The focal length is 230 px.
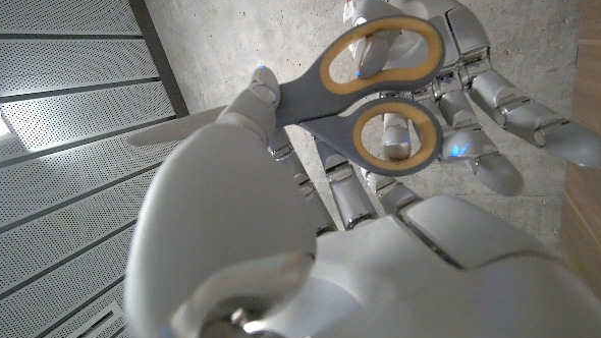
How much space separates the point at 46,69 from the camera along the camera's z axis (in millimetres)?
933

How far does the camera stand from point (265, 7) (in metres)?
0.869

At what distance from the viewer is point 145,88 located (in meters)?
1.211

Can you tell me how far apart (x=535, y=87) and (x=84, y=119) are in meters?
1.619

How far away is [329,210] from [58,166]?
3.846 feet

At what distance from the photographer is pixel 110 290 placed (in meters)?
1.033

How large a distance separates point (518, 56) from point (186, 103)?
56.13 inches

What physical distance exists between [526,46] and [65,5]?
167.6 cm

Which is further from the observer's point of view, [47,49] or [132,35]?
[132,35]

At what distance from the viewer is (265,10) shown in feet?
2.866

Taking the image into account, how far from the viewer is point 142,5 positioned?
1.200 meters

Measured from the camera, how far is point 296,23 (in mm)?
826

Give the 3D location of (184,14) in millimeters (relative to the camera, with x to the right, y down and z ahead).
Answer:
(-555, -679, 1091)

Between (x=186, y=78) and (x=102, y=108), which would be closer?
(x=102, y=108)

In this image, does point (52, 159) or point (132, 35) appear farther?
point (132, 35)

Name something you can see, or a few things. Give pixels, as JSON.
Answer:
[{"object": "scissors", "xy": [367, 90]}]

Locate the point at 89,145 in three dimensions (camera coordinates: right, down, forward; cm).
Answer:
(-96.1, -9.9, 101.5)

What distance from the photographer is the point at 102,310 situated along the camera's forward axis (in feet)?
3.302
